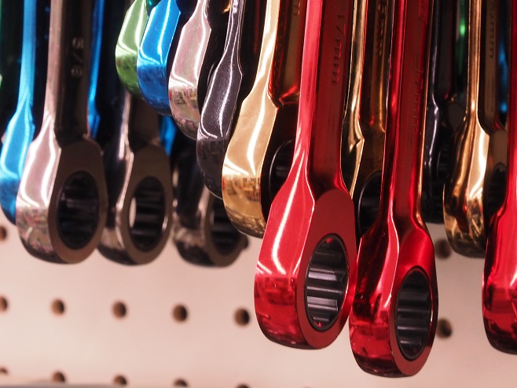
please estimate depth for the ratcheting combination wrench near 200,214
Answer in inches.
16.2
